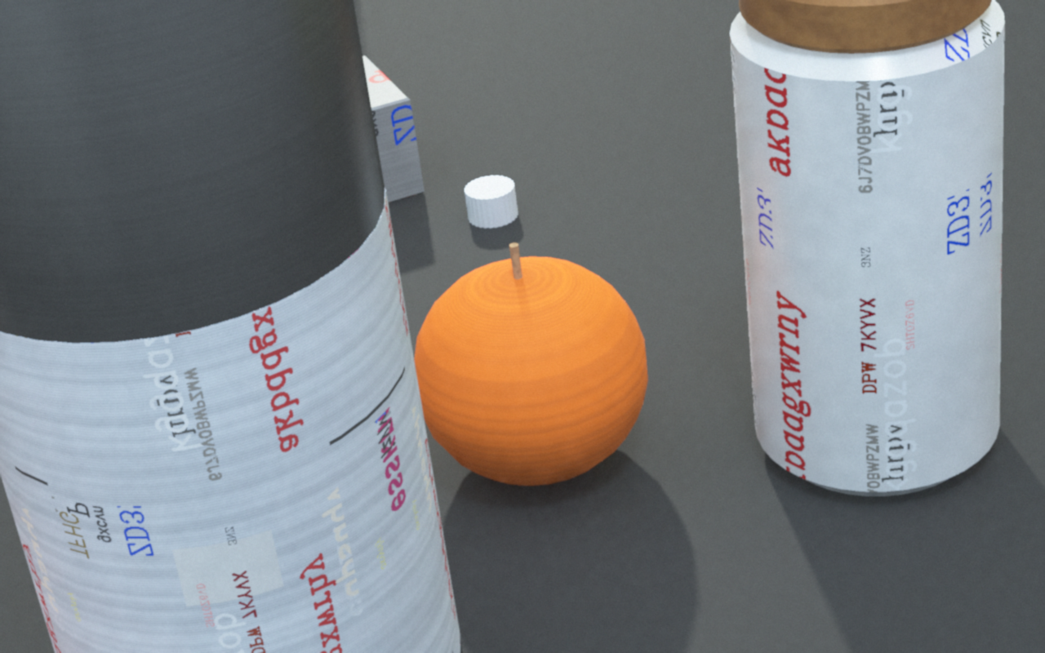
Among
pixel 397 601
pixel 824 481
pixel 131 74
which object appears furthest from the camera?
pixel 824 481

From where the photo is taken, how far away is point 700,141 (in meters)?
0.746

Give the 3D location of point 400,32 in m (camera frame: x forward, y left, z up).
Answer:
(0.869, 0.053, 0.128)

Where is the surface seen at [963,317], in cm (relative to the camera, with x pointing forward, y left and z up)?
(51.9, -11.5, 0.2)

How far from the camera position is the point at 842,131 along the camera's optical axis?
48.7 cm

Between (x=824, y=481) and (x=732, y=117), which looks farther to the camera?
(x=732, y=117)

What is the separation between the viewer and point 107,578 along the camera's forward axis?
39.0cm

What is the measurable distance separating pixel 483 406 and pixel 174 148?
0.686 ft

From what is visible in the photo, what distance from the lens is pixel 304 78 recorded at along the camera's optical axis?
1.158 ft

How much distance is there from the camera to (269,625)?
394 millimetres

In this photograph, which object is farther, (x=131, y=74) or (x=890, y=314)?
(x=890, y=314)

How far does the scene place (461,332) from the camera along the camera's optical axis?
21.35 inches

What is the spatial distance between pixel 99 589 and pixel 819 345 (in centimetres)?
21.2

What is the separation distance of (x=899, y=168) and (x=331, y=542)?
0.181m

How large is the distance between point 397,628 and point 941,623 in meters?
0.158

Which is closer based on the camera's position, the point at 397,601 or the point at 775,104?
the point at 397,601

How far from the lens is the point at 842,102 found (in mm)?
482

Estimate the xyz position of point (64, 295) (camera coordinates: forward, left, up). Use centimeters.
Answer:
(35.4, 8.1, 0.5)

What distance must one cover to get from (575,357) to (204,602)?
0.172m

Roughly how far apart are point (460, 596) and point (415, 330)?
14.0cm

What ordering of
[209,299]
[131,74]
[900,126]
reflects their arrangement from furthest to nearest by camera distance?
[900,126] → [209,299] → [131,74]

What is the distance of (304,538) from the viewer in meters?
0.389

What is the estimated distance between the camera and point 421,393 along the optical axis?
0.554 m
